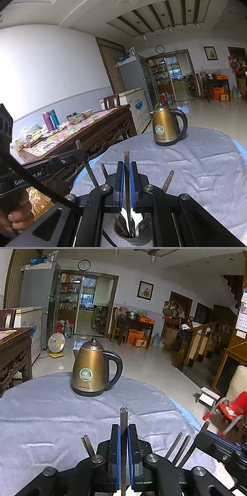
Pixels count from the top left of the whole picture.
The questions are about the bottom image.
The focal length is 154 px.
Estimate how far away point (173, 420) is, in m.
0.599
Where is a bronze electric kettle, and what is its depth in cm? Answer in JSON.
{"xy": [94, 370], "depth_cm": 60.3}
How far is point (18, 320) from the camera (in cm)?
127.2
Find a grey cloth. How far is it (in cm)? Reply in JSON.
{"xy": [41, 430], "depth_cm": 42.7}
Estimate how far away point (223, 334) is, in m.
3.000
